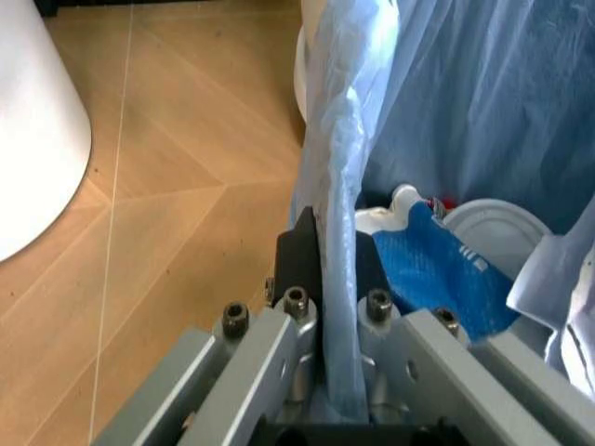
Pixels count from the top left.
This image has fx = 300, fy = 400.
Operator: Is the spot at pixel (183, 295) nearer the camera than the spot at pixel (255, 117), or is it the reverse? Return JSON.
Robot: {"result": "spot at pixel (183, 295)"}
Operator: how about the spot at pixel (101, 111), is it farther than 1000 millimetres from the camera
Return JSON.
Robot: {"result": false}
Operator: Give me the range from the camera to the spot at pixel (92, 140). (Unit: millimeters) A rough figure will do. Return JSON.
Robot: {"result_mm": 571}
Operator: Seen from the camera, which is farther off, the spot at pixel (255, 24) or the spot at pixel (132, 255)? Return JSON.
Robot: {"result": "spot at pixel (255, 24)"}
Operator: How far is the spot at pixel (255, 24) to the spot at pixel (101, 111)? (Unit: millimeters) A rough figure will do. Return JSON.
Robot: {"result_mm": 377}
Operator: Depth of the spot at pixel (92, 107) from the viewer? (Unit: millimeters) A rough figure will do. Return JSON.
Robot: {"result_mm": 603}
